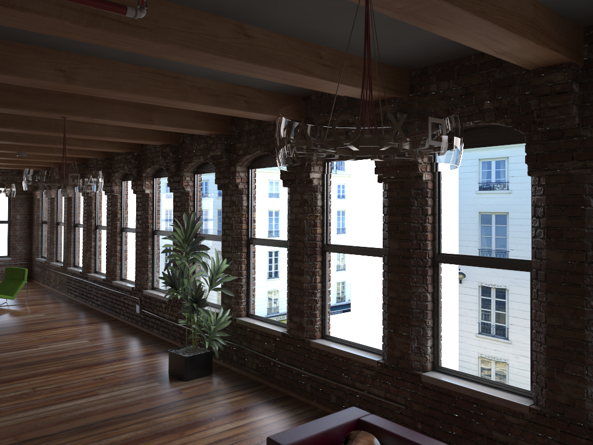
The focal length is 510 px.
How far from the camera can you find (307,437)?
3464 millimetres

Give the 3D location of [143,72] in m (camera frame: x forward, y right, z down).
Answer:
(4.55, -1.35, -1.12)

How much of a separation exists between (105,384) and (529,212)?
5138mm

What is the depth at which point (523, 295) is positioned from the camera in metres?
4.02

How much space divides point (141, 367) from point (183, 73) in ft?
13.5

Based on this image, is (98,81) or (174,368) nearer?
(98,81)

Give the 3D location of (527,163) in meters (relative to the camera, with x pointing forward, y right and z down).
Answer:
(3.79, 1.71, -0.26)

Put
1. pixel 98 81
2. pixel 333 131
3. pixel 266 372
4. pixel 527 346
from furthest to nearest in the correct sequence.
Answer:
pixel 266 372 → pixel 98 81 → pixel 527 346 → pixel 333 131

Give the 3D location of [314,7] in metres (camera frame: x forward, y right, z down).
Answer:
(3.20, 0.11, -1.19)

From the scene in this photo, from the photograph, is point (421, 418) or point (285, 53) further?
point (421, 418)

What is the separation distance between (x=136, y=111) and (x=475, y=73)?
150 inches

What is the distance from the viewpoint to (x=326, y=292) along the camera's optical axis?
5715 mm

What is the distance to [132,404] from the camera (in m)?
5.58

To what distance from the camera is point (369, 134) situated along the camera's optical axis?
6.06 feet

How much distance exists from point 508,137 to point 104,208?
910cm

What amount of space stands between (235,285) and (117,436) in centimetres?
247

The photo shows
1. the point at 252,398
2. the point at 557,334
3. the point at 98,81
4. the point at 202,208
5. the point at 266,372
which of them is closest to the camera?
the point at 557,334

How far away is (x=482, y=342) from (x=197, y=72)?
11.3ft

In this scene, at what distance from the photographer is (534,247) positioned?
3860 mm

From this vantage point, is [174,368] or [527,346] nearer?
[527,346]

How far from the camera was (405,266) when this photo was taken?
4.68 metres

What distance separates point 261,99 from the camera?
5.38 meters

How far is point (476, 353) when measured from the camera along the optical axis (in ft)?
14.2
